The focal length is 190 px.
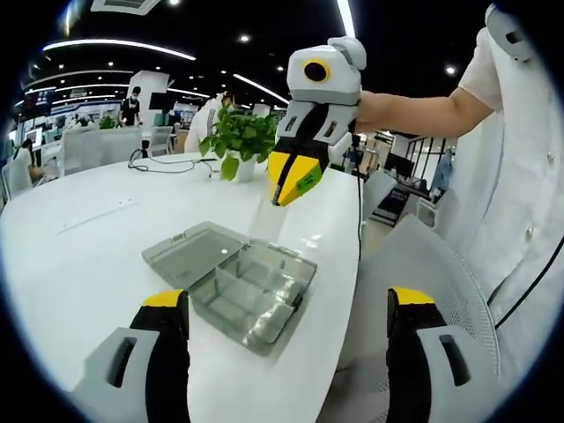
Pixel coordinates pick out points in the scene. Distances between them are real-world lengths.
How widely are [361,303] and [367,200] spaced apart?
1072 mm

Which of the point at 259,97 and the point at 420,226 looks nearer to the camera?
the point at 420,226

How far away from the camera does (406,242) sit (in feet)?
0.94

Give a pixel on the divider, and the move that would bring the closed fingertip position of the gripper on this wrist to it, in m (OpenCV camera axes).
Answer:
(266,220), offset (-0.021, -0.049, 0.046)

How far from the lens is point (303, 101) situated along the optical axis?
18.8 cm

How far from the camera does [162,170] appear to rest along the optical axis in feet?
2.24

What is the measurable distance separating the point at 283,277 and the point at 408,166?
3459mm

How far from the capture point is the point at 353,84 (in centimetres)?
14.5

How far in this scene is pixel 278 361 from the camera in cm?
16.0

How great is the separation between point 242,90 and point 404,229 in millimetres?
6247

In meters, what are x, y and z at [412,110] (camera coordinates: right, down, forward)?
(0.196, -0.155, 0.207)

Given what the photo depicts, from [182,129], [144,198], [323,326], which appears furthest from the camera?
[182,129]

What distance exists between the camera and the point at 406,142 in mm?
4519

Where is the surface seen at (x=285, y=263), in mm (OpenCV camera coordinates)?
(-2, 86, 295)

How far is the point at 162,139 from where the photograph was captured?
233.9cm

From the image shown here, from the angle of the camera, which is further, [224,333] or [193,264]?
[193,264]

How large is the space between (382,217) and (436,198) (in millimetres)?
1010

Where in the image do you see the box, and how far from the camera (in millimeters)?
(225,321), 157 millimeters

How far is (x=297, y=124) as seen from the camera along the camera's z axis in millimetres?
178
